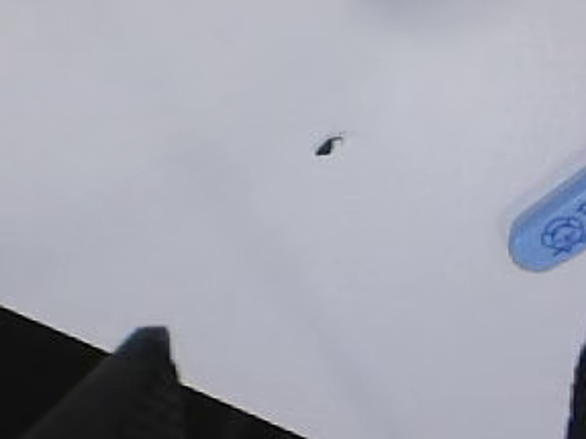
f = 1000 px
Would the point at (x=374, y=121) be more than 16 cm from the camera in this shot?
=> yes
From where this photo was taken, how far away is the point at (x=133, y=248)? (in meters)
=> 0.29 m
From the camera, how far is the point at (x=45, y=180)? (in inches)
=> 11 in
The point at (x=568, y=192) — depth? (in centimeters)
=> 24 cm
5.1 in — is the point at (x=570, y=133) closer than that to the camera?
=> no
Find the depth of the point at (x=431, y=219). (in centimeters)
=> 26 cm
